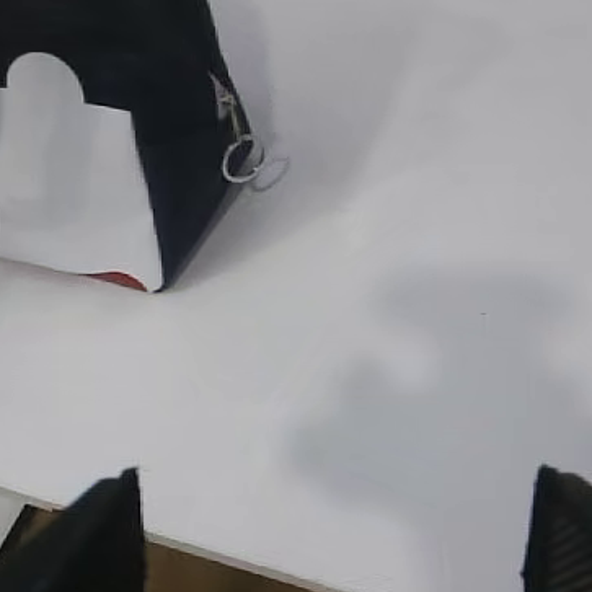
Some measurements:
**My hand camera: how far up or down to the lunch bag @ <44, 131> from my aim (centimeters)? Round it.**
Up by 1 cm.

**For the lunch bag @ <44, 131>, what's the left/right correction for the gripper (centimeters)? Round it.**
Left by 14 cm.

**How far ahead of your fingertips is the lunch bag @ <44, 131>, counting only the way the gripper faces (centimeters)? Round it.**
33 cm.

